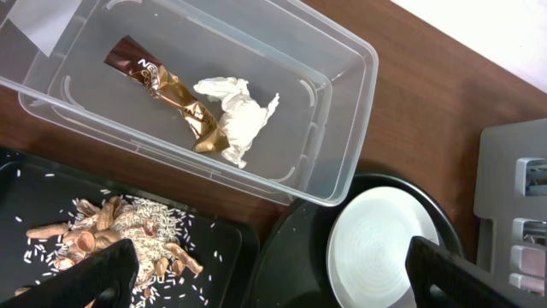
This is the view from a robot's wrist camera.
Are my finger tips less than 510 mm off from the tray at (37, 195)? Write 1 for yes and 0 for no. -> 1
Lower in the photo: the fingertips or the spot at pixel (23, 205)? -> the fingertips
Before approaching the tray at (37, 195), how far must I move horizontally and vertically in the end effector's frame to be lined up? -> left 229 mm and down 80 mm
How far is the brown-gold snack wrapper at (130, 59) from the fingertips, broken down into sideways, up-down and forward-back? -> left 144 mm, up 36 mm and forward 218 mm
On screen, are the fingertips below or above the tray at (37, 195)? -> below
